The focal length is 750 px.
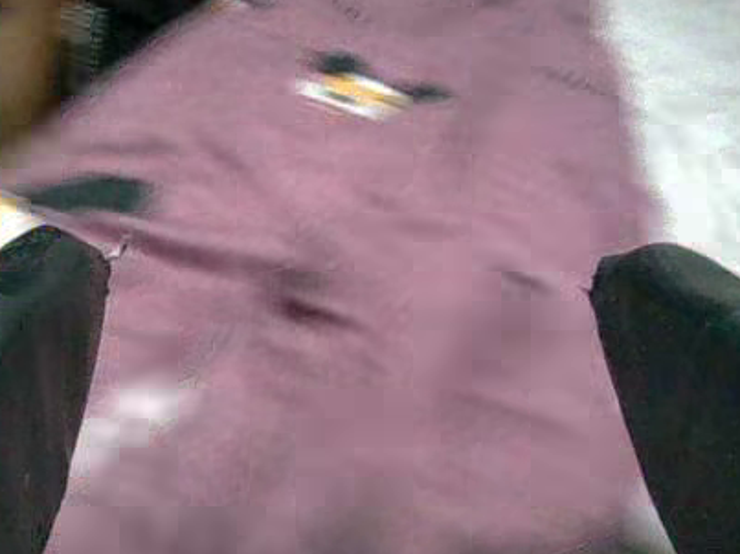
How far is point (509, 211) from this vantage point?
20.11 inches

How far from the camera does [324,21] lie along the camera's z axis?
2.727ft

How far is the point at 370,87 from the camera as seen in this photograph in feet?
2.27

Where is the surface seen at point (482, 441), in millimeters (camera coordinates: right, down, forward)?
(44, 65, 311)

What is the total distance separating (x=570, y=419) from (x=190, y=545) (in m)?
0.18

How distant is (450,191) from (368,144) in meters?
0.09

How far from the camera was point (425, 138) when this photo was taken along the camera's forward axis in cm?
60.3

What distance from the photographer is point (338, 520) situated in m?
0.27

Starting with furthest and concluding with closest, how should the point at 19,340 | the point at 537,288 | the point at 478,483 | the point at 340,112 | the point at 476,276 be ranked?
the point at 340,112 → the point at 537,288 → the point at 476,276 → the point at 478,483 → the point at 19,340

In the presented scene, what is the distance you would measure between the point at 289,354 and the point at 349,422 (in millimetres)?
38

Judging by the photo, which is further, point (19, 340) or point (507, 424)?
point (507, 424)

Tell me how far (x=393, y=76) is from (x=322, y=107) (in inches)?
4.53

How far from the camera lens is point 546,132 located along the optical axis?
631 mm

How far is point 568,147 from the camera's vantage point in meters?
0.61

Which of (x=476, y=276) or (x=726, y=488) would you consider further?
(x=476, y=276)

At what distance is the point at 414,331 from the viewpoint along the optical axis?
328 millimetres

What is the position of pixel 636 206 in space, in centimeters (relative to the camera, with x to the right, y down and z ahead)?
(18.7, -5.1, 55.2)

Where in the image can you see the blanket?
[406, 244]
